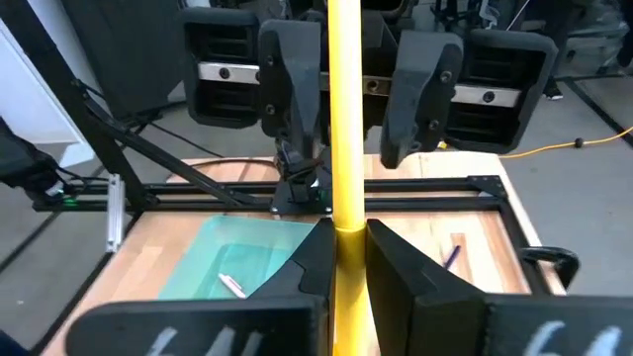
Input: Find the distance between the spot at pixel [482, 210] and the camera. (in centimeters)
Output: 60.4
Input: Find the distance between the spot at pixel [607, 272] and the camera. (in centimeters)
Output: 141.9
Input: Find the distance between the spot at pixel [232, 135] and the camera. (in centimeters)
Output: 260.4
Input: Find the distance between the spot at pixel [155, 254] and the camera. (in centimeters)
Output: 60.8
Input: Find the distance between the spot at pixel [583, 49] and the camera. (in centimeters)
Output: 303.0
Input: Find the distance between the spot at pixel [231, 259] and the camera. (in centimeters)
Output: 57.8
